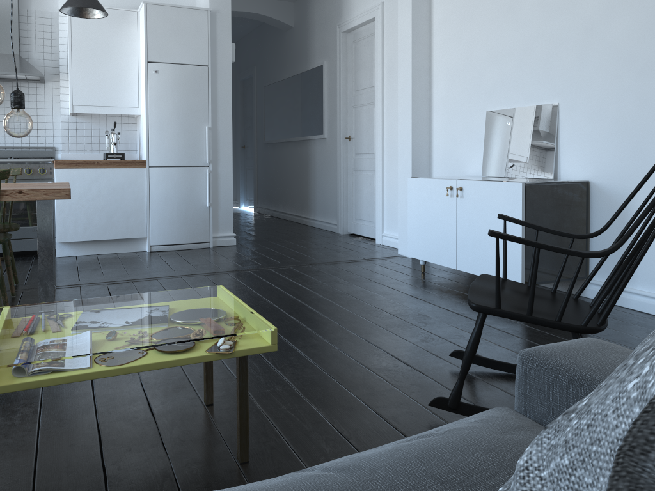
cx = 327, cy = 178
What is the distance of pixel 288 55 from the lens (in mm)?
8149

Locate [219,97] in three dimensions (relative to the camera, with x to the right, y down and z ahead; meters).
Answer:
(-1.09, -0.82, 5.70)

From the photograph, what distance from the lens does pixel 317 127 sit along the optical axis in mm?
7200

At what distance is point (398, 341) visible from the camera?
269 centimetres

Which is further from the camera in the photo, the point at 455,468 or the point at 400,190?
the point at 400,190

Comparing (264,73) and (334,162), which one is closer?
(334,162)

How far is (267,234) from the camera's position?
6.59 metres

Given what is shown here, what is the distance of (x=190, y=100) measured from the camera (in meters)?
5.49

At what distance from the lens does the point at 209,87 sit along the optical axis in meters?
5.58

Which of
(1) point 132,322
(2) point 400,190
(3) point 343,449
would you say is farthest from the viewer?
(1) point 132,322

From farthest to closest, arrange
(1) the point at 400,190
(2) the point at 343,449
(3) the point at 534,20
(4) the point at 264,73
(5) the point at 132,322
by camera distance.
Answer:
(4) the point at 264,73, (5) the point at 132,322, (1) the point at 400,190, (3) the point at 534,20, (2) the point at 343,449

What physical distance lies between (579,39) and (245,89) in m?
7.40

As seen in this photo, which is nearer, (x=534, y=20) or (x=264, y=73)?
(x=534, y=20)

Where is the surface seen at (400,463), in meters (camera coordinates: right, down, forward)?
(0.12, 0.45, 0.89)

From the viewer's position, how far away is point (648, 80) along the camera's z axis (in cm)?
314

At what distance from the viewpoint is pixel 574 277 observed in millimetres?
1765

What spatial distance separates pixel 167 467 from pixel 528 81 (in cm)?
337

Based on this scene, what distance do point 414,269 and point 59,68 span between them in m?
4.12

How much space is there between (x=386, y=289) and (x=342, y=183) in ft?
9.52

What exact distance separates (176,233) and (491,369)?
380 cm

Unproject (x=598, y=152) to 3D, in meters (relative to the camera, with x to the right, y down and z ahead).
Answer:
(1.66, -0.16, 3.45)

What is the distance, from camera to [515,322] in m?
2.99

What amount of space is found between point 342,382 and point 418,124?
10.3 feet
